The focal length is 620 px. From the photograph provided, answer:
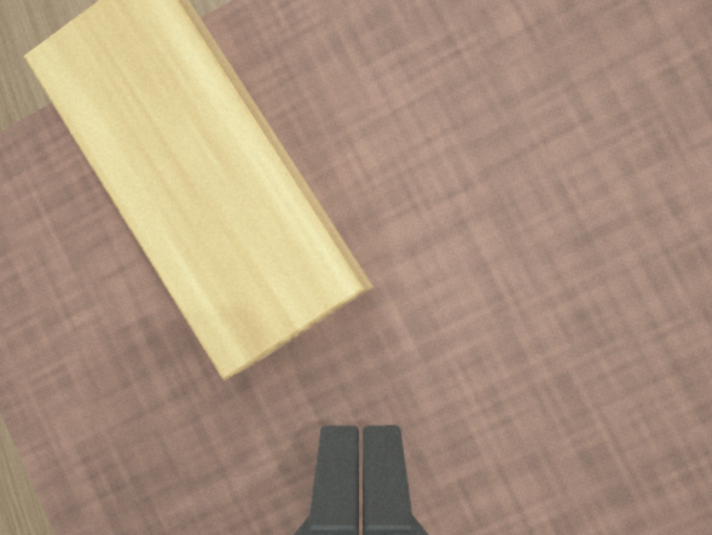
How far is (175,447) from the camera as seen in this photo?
0.552 feet

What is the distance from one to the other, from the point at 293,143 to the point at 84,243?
2.54 inches

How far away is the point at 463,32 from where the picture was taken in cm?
15.9

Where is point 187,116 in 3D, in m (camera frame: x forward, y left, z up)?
(0.144, 0.039, 0.035)

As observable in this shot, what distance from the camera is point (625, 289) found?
0.503 feet

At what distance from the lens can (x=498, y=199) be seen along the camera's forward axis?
0.157 metres

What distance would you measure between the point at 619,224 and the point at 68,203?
14.7 cm

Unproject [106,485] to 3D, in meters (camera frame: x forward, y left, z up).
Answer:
(0.171, 0.068, -0.060)

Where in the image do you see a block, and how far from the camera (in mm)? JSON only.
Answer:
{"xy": [196, 172], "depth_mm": 144}

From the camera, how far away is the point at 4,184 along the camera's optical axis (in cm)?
17.5

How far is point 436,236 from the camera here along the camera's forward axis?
159mm

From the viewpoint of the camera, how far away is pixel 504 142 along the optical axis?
15.7 cm

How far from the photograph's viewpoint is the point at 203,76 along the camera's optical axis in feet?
0.472

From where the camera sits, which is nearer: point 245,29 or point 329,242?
point 329,242

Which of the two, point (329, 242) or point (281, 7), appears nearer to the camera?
point (329, 242)

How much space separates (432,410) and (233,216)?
0.230 ft

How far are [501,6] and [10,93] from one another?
0.138 m
